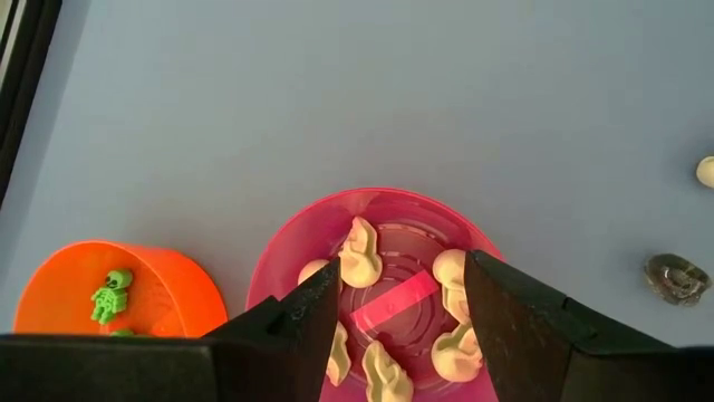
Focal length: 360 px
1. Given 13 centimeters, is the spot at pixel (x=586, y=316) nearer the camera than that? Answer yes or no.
yes
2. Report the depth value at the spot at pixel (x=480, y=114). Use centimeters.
around 17.7 centimeters
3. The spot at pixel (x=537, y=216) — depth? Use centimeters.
around 17.0 centimeters
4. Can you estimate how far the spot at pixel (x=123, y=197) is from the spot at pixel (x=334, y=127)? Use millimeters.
around 149 millimeters
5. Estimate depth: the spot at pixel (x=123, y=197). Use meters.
around 0.233 meters
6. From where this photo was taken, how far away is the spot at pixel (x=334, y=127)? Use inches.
around 7.7 inches
